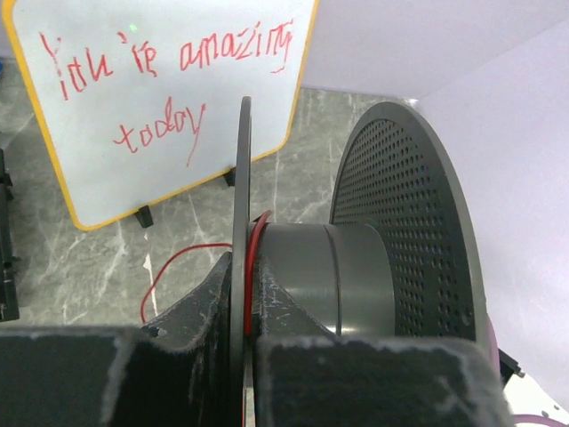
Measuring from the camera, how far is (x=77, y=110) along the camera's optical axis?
14.05 inches

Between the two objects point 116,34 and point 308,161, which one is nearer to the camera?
point 116,34

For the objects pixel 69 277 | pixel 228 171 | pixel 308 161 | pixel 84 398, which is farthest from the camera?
pixel 308 161

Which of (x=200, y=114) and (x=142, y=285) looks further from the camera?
(x=142, y=285)

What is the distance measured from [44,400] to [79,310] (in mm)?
503

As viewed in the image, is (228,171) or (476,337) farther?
(228,171)

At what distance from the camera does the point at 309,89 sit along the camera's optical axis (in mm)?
735

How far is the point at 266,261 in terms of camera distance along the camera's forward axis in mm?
130

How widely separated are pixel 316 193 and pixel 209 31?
358 mm

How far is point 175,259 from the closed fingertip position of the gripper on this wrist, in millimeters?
417

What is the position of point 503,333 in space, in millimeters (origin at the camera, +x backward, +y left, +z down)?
(-794, -443, 242)

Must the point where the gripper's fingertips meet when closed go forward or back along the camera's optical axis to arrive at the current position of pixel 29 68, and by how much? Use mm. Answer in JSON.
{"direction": "forward", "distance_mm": 156}

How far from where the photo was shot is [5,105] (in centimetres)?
46.2

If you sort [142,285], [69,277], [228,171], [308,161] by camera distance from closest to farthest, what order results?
[69,277] < [142,285] < [228,171] < [308,161]

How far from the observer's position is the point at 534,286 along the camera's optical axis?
0.739 meters

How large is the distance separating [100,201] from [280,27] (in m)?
0.304

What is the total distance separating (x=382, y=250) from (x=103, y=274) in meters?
0.427

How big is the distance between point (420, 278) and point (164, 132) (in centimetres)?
38.7

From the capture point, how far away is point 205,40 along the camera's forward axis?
0.407 m

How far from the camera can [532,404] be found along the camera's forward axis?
379 millimetres

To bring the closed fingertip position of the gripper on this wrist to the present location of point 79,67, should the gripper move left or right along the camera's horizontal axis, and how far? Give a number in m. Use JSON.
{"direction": "left", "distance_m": 0.170}

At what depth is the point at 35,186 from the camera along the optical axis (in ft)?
1.516

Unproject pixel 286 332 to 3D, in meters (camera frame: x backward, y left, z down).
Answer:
(-0.076, 0.000, 0.023)

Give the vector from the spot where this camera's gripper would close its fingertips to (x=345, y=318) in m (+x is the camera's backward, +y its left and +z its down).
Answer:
(-0.006, -0.038, 0.023)

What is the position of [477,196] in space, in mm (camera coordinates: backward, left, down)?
(-817, -401, -36)

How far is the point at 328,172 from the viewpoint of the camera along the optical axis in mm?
718

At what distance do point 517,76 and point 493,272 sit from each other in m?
0.383
